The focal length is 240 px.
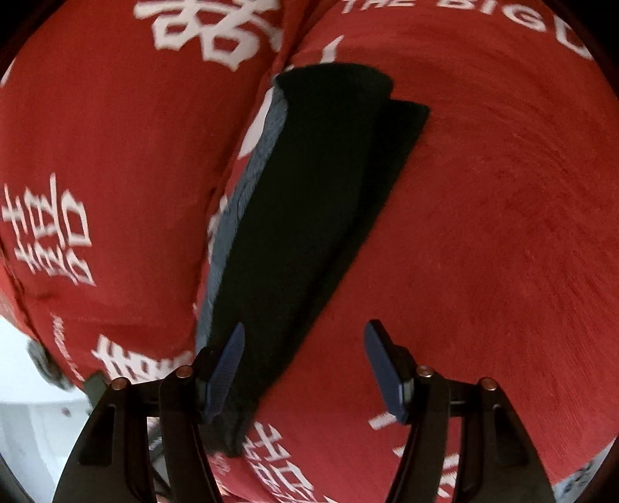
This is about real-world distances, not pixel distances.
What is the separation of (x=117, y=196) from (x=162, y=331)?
329 millimetres

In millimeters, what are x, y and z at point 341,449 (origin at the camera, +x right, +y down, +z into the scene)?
(31, 160, 157)

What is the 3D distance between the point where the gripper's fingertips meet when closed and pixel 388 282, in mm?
53

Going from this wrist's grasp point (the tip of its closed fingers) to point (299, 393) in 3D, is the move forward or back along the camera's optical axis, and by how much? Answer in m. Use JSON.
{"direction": "forward", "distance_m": 0.064}

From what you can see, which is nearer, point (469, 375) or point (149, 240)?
point (469, 375)

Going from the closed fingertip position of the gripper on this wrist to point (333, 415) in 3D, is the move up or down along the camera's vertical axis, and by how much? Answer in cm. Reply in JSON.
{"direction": "down", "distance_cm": 8.6}

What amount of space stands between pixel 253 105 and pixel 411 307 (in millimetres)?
270

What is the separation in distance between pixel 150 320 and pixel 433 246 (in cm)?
50.4

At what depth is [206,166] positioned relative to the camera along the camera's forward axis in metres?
0.26

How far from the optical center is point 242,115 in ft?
0.78

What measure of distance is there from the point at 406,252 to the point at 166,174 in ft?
0.90

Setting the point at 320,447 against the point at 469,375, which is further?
the point at 320,447

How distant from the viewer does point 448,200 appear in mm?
97

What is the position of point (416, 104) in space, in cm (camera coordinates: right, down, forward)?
(5.9, -8.4, 9.4)

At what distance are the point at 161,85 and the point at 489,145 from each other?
11.26 inches

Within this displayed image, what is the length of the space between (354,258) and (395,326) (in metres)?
0.05

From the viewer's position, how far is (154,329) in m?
0.43

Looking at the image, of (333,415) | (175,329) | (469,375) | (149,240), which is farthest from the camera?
(175,329)

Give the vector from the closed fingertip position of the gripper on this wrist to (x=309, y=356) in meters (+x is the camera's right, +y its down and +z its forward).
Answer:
(0.003, 0.037, 0.050)

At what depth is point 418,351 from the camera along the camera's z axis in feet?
0.37

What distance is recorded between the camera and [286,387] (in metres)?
0.21

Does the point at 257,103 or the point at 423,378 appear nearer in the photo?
the point at 423,378

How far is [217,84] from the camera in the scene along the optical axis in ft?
0.62

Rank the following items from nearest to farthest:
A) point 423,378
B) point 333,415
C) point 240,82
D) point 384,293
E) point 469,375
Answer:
point 423,378
point 469,375
point 384,293
point 333,415
point 240,82

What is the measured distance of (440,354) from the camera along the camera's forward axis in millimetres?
103

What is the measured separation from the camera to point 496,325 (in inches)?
3.21

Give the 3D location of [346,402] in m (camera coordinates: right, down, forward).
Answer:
(0.031, 0.102, 0.153)
